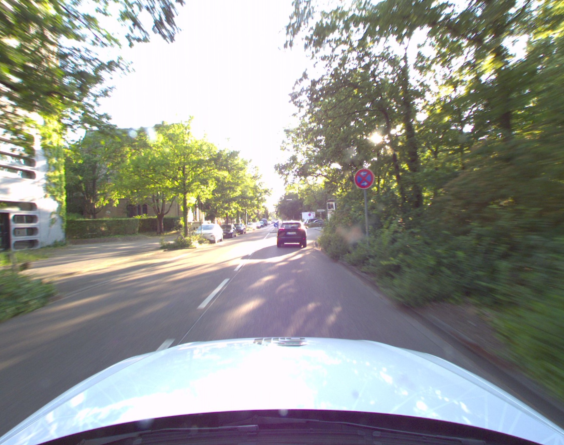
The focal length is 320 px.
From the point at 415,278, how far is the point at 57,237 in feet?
77.3

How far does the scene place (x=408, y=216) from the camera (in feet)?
29.7

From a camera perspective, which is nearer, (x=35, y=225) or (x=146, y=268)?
(x=146, y=268)

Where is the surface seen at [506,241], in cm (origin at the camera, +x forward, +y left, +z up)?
(494, -344, -29)

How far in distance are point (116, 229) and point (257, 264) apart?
80.2 ft

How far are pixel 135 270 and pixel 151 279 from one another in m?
2.61

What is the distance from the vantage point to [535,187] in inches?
168

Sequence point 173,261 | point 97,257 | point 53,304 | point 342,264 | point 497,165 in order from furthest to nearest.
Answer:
point 97,257 > point 173,261 > point 342,264 > point 53,304 > point 497,165

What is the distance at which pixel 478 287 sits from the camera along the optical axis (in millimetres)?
4927

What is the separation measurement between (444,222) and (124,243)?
2596 cm

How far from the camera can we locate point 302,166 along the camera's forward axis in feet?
99.1

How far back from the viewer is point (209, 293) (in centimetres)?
668

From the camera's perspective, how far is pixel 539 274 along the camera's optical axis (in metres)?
3.65

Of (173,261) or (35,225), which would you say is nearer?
(173,261)

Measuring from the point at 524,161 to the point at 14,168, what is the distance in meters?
23.4

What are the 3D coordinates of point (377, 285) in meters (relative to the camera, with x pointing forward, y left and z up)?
(6.87, -2.04, -1.33)

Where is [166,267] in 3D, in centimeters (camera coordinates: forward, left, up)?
(1148, 426, -162)

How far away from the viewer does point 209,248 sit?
19332 mm

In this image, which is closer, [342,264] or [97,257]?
[342,264]

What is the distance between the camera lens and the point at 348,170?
68.5 ft

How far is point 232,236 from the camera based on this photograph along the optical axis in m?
33.2

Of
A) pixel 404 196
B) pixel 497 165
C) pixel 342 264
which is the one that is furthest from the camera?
pixel 404 196

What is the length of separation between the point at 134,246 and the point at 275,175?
17.8m
